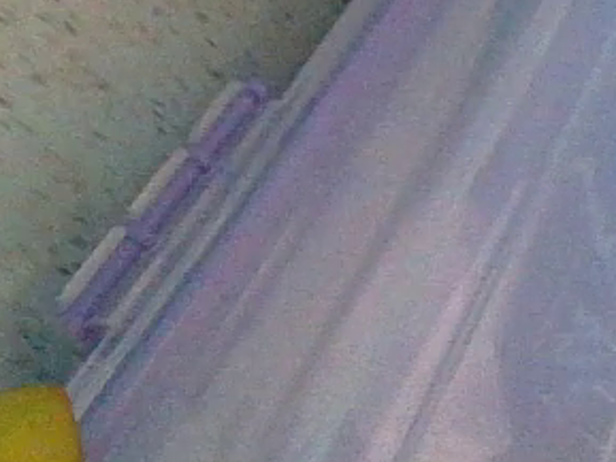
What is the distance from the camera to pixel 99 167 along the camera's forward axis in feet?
0.64

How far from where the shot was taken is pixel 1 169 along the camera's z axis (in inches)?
7.30

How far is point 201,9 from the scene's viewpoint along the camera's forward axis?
8.31 inches

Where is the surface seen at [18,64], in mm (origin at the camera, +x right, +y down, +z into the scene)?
(-65, -38, 190)

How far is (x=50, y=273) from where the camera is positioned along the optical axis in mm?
186

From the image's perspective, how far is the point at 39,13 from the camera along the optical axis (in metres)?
0.19

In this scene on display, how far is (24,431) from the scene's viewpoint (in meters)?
0.09

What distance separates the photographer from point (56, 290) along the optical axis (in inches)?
7.35

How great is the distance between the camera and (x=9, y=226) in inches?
7.27
